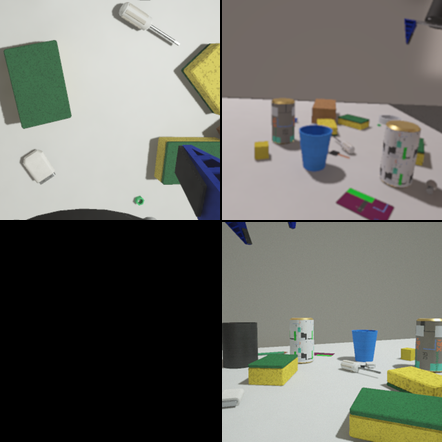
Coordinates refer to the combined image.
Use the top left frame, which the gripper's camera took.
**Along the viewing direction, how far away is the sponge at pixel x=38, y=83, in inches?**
14.1 inches

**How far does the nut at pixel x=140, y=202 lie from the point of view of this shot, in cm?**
48.3 centimetres

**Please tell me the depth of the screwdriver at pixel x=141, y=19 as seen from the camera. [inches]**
15.9 inches

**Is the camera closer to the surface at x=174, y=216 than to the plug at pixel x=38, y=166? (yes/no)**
no

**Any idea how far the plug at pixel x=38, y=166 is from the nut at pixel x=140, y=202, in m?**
0.183 metres

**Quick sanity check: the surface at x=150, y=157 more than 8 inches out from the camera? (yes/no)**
yes

